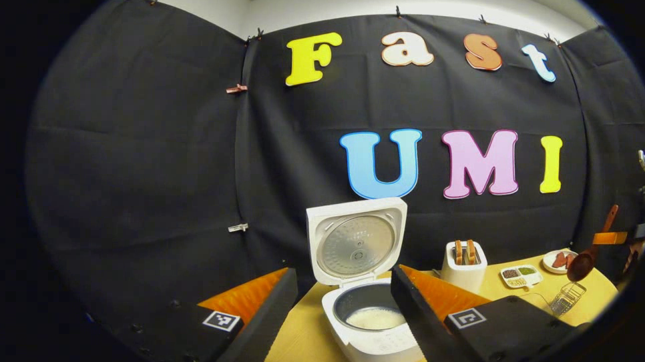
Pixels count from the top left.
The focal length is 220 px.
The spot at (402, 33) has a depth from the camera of 711 mm.
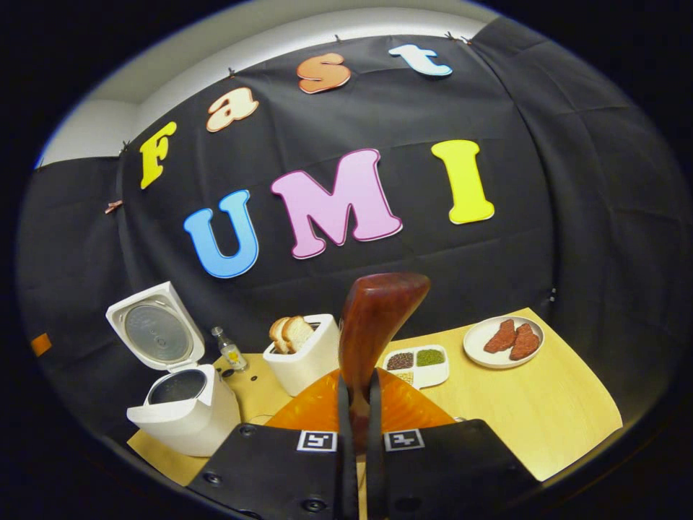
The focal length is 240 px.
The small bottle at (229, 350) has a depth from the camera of 647 mm.
